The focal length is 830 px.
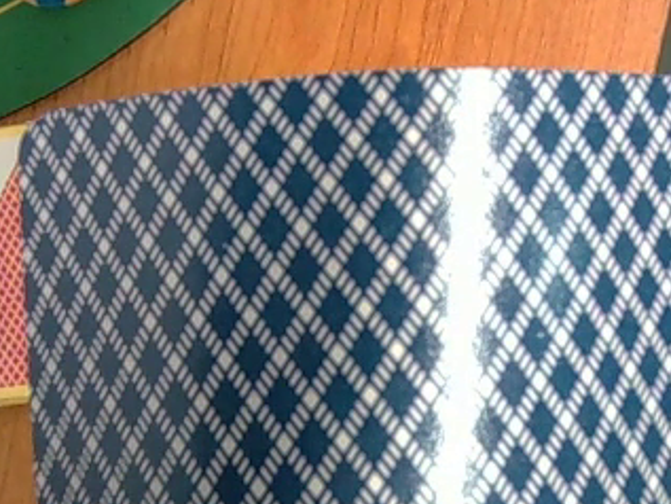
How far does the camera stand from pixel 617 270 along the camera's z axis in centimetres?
6.5

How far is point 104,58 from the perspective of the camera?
299 mm

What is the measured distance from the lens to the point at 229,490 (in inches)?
2.44

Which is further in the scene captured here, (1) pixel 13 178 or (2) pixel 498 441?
(1) pixel 13 178

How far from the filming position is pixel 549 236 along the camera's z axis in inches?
2.46

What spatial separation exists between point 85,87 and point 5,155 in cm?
3.9

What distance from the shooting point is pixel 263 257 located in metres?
0.061

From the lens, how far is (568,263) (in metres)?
0.063

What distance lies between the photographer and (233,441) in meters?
0.062

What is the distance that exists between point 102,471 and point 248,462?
0.015m

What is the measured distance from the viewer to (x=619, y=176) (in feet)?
0.215

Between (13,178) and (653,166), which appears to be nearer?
(653,166)

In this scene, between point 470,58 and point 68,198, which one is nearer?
point 68,198

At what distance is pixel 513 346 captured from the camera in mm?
61

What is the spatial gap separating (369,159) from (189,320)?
0.060ft

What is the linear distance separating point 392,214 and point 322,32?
0.242 metres

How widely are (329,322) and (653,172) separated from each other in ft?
0.099

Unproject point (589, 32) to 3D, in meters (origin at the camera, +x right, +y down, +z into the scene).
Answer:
(0.087, -0.075, 0.276)

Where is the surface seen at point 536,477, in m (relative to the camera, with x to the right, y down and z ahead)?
(0.015, 0.017, 0.061)

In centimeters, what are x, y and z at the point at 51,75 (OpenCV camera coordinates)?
(-10.2, -6.4, 30.2)
